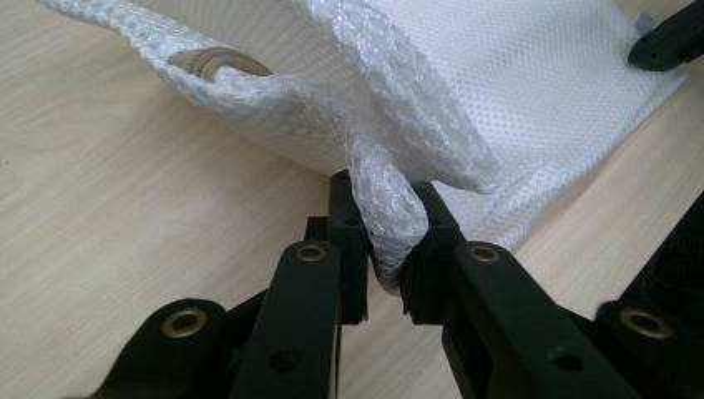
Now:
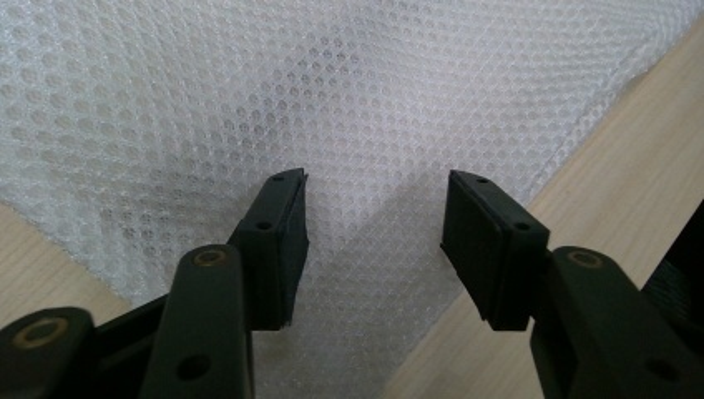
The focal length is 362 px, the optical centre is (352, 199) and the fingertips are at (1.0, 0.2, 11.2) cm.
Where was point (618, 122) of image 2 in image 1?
[541, 234]
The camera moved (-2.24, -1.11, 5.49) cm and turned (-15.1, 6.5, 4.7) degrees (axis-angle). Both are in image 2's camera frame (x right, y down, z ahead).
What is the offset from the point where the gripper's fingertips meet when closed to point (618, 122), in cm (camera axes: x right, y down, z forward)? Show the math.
Match in image 1: (541, 234)
Lens distortion: small
Corrected for the turn = (541, 234) rotated by (15.1, -6.5, -4.7) degrees = (492, 125)
Parallax in x = 492 - 618 = -126 px
Pixels from centre = 492 - 352 = 140 px
Depth = (focal length * move right - pixels from centre * move ahead) / parallax = (362 * (-2.24) - 140 * 5.49) / (-126) = (-810.88 - 768.6) / (-126) = -1579.48 / (-126) = 12.5 cm
Right of the camera = (x - centre x) * depth / focal length = (618 - 352) * 12.5 / 362 = 9.2 cm
Down from the camera = (y - centre y) * depth / focal length = (122 - 199) * 12.5 / 362 = -2.7 cm
From the fingertips = (right, down, depth) - fingertips = (9.2, -2.7, 12.5) - (1.0, 0.2, 11.2) = (8.2, -2.9, 1.3) cm
Between the fingers? no
